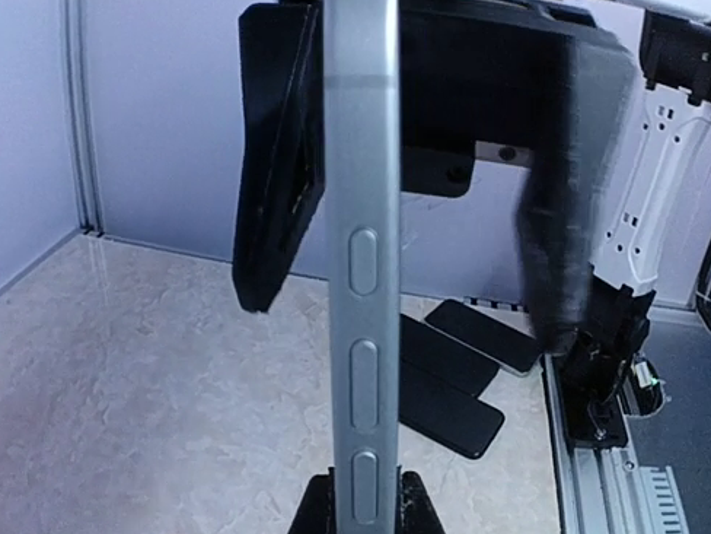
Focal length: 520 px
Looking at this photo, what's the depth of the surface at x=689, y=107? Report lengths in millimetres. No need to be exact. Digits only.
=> 379
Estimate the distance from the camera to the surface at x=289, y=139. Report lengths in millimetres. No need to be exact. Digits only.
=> 116
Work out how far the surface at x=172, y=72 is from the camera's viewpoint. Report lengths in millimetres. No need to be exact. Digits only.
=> 677
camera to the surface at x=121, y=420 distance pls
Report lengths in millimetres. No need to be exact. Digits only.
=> 453
